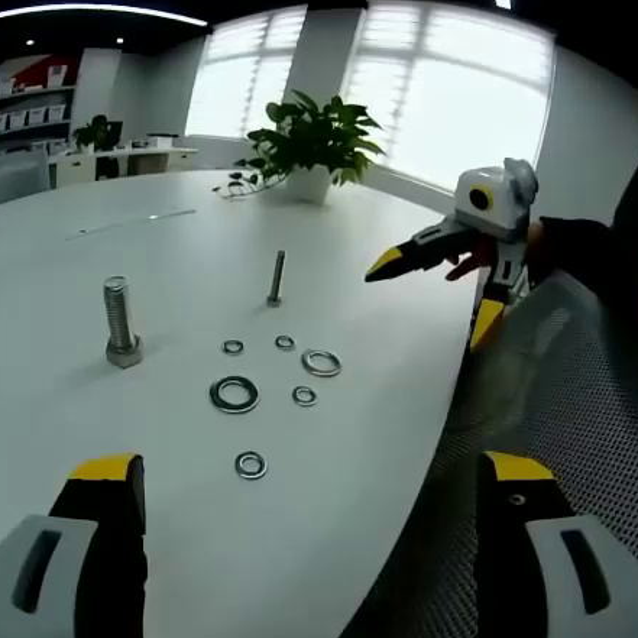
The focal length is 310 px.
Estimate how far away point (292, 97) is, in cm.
243.7
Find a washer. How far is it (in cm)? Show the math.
Pixel: (235, 392)
Edge pixels: (209, 394), (258, 394)
Apparent span = 258 - 209 = 49 px
True span: about 3.7 cm
Depth = focal length * true span / apparent span = 310 * 3.7 / 49 = 23.4 cm
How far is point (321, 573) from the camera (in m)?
0.124
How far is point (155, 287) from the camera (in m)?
0.323
